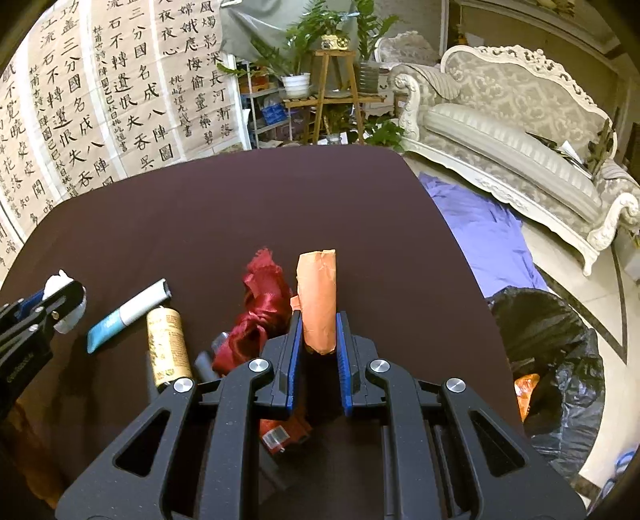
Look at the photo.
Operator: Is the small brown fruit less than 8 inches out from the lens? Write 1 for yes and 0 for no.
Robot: Not in frame
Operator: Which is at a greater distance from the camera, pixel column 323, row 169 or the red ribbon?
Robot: Pixel column 323, row 169
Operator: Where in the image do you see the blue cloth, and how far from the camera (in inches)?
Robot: column 480, row 232, 42.4 inches
